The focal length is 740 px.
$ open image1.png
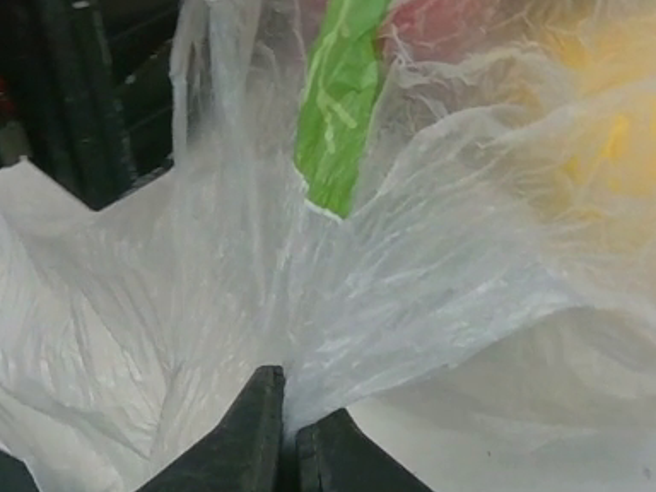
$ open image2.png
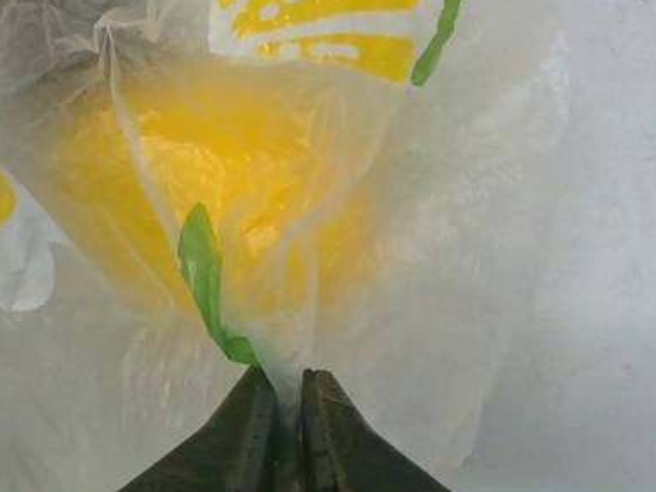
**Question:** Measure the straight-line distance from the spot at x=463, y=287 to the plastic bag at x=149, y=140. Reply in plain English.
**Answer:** 10.2 centimetres

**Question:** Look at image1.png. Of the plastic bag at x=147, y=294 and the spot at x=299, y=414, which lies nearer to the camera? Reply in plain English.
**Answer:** The spot at x=299, y=414 is in front.

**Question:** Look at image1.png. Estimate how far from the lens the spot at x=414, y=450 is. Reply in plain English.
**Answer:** 26.9 centimetres from the camera.

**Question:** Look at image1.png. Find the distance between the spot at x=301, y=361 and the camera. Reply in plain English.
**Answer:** Maybe 13.7 centimetres.

